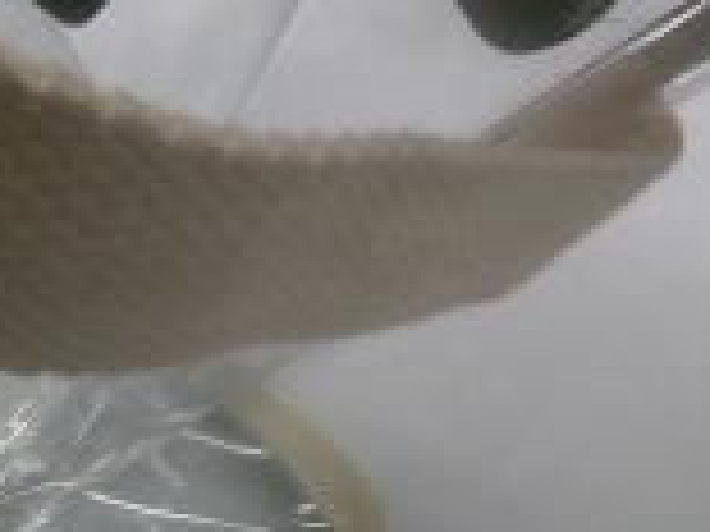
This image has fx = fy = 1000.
[request] Which has more distance from the camera: pixel (61, 456) or pixel (556, 286)?
[reply] pixel (556, 286)
[request] Check which of pixel (400, 515) and pixel (529, 355) is farther from the camera.
[reply] pixel (529, 355)
[request] I'd like to know the distance between pixel (61, 456) and pixel (529, 355). [inches] Just the number.
[reply] 4.7
[request] What distance is pixel (519, 470) from the camera at in inches? Just the number.
[reply] 8.7
[request] Report the depth value at pixel (606, 493). [inches] Just the number.
[reply] 8.7
[request] How far does pixel (57, 415) lie from the point of view of this shot in inches? Just the number.
[reply] 7.7
